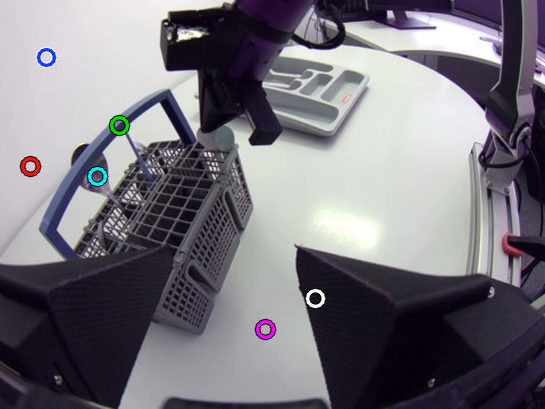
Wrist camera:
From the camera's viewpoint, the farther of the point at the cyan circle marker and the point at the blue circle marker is the point at the blue circle marker.
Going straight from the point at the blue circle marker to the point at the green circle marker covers 54.2 cm.
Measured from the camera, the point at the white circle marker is 9.0 cm away.
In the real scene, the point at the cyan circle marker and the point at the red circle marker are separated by 50.1 cm, point to point.
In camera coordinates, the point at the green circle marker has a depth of 20.1 cm.
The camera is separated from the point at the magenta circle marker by 27.9 cm.
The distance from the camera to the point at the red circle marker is 44.5 cm.
